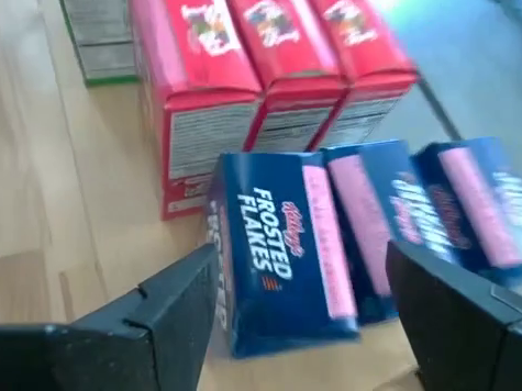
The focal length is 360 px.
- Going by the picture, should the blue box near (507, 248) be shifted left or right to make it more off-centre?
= right
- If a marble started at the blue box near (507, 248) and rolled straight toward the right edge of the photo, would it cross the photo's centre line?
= no
